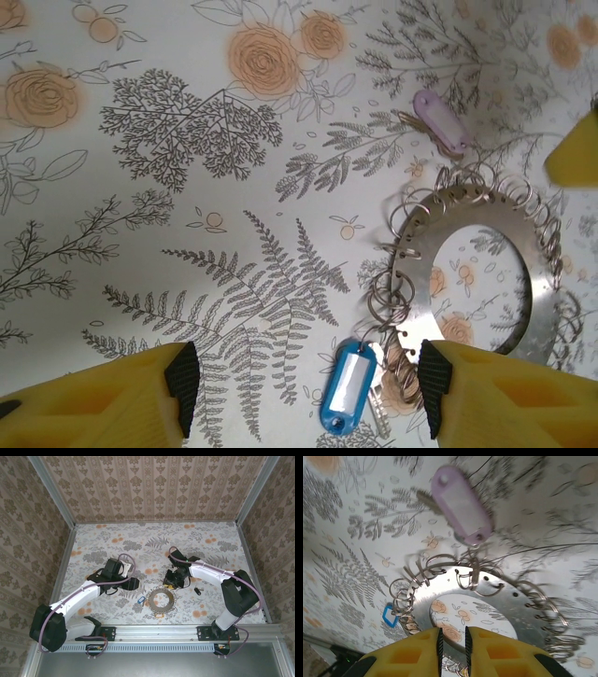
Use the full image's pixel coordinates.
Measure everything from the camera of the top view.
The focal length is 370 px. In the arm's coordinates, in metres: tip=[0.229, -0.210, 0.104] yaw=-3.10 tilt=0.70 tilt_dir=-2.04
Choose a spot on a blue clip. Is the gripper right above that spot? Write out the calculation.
Blue clip: pixel (345, 385)
Going straight down, the gripper lands at: (237, 321)
Error right in the image ≈ 0.059 m
Error up in the image ≈ -0.036 m
Image right, in the arm's axes = (cos(yaw), sin(yaw)) = (cos(-3.10), sin(-3.10)) = (-0.999, -0.042)
Image up, in the arm's axes = (-sin(yaw), cos(yaw)) = (0.042, -0.999)
Move = error right · image right + error up · image up = 0.059 · (-0.999, -0.042) + (-0.036) · (0.042, -0.999) = (-0.060, 0.033) m
Goal = tip + move = (0.229, -0.210) + (-0.060, 0.033) = (0.169, -0.177) m
Distance to move = √((-0.060)² + 0.033²) = 0.068 m
Lined up (within 0.02 m)? 0.068 ≥ 0.02, so no
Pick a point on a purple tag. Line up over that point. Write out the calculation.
Purple tag: pixel (441, 122)
Going straight down, the gripper lands at: (237, 321)
Error right in the image ≈ 0.129 m
Error up in the image ≈ 0.119 m
Image right, in the arm's axes = (cos(yaw), sin(yaw)) = (cos(-3.10), sin(-3.10)) = (-0.999, -0.042)
Image up, in the arm's axes = (-sin(yaw), cos(yaw)) = (0.042, -0.999)
Move = error right · image right + error up · image up = 0.129 · (-0.999, -0.042) + 0.119 · (0.042, -0.999) = (-0.124, -0.124) m
Goal = tip + move = (0.229, -0.210) + (-0.124, -0.124) = (0.105, -0.334) m
Distance to move = √((-0.124)² + (-0.124)²) = 0.175 m
Lined up before moving (within 0.02 m)? 0.175 ≥ 0.02, so no
